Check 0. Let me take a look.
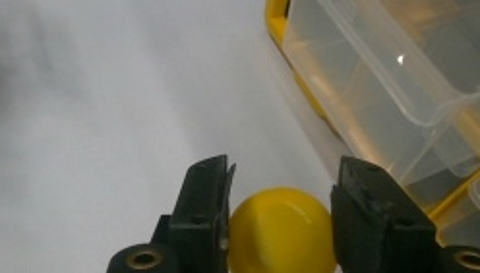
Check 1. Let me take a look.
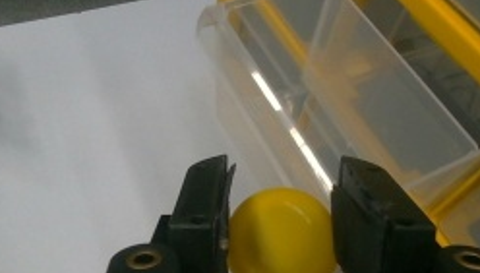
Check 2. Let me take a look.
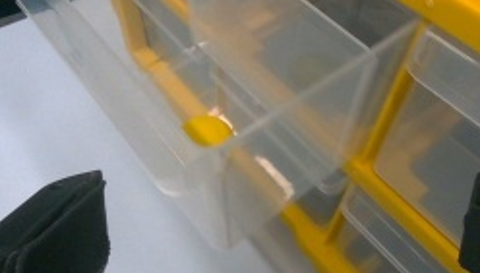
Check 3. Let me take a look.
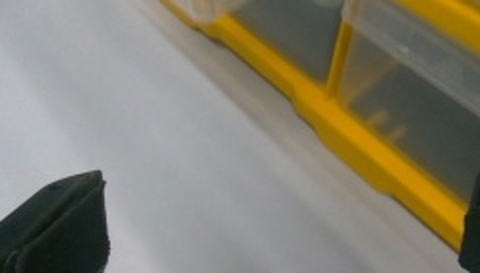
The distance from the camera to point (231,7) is 161 millimetres.
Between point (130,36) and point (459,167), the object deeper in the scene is point (130,36).
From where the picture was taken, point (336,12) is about 215 millimetres away.
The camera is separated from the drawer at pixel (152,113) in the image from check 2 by 117 millimetres.
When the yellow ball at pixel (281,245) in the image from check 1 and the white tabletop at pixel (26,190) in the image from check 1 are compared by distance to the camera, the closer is the yellow ball.
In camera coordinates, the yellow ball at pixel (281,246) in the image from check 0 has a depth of 83 millimetres.
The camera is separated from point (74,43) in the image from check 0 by 413 millimetres.
